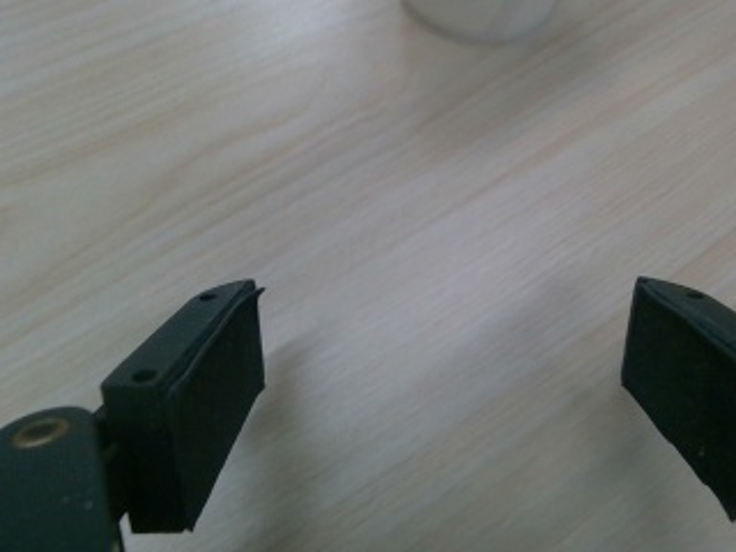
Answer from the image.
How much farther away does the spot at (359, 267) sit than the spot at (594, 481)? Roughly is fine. 22 mm
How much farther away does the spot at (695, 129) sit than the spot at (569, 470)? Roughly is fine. 37 mm
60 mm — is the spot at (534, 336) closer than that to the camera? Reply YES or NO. NO
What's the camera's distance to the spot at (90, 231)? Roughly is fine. 134 mm
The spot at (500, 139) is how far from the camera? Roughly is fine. 143 mm
